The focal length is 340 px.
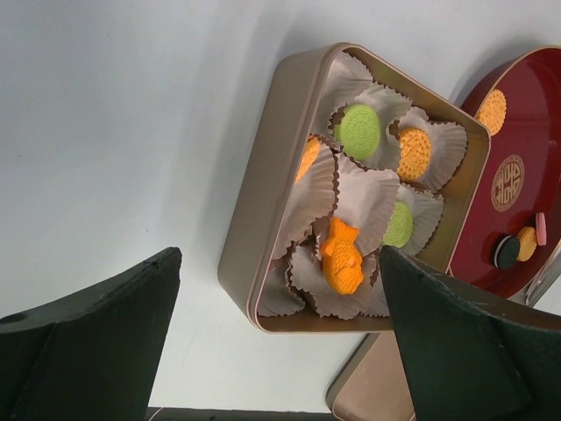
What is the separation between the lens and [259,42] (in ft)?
0.730

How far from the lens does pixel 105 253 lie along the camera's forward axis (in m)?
0.207

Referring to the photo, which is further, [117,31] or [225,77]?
[225,77]

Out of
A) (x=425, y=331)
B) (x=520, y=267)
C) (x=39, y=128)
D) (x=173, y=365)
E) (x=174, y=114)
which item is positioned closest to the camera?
(x=425, y=331)

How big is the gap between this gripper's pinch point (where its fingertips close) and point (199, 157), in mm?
104

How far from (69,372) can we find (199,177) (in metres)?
0.163

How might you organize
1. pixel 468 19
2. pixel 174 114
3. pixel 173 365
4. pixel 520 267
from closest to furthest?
pixel 174 114 → pixel 173 365 → pixel 468 19 → pixel 520 267

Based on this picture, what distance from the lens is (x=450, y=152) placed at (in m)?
0.309

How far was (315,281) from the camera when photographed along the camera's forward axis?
27.0 cm

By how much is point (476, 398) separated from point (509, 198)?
0.428m

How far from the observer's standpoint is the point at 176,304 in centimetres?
24.0

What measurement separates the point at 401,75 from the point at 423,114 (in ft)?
0.243

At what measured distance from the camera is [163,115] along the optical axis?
0.670 ft

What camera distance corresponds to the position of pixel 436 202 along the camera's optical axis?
31.0 cm

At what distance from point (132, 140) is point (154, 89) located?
1.29 inches

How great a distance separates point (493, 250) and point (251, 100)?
37.6 cm

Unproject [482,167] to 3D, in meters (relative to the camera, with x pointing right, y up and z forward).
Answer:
(0.167, 0.038, 0.285)

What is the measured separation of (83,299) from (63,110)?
0.133 metres

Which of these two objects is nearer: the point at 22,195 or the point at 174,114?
the point at 22,195

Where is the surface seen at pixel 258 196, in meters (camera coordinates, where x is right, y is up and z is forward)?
(-0.016, 0.010, 0.219)

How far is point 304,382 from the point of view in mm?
327

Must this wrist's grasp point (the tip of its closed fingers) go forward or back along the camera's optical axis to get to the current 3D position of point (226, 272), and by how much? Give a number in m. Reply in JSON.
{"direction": "forward", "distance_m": 0.087}

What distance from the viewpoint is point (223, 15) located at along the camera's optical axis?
207mm

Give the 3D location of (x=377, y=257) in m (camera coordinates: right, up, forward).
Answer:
(0.081, -0.038, 0.294)

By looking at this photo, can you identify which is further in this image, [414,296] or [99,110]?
[99,110]

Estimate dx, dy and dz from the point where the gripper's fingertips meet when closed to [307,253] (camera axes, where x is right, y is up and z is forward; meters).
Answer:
(0.020, -0.014, 0.115)

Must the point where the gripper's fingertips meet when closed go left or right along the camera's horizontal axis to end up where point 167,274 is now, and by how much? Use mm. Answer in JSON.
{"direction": "left", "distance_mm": 43}
